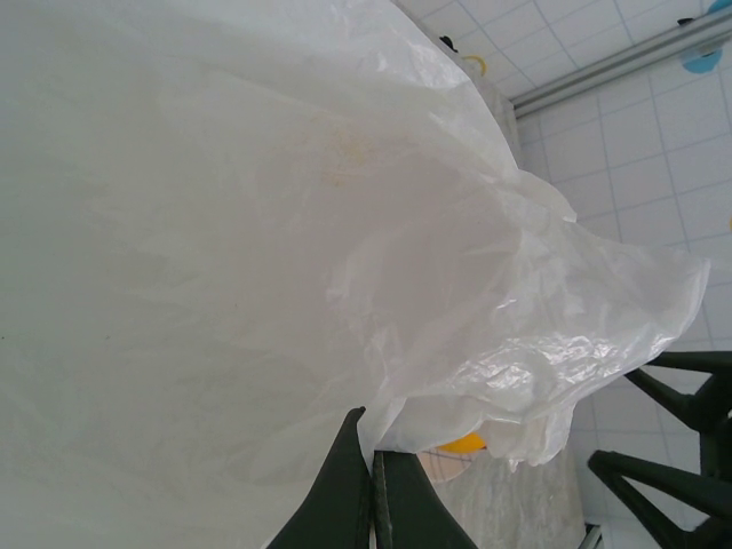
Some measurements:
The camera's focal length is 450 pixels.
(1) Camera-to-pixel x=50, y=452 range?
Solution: approximately 18.6 centimetres
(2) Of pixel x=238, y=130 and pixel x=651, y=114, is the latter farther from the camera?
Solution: yes
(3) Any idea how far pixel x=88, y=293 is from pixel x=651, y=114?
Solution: approximately 80.3 centimetres
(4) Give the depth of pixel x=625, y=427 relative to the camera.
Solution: approximately 68.8 centimetres
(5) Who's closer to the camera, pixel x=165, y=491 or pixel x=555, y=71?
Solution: pixel x=165, y=491
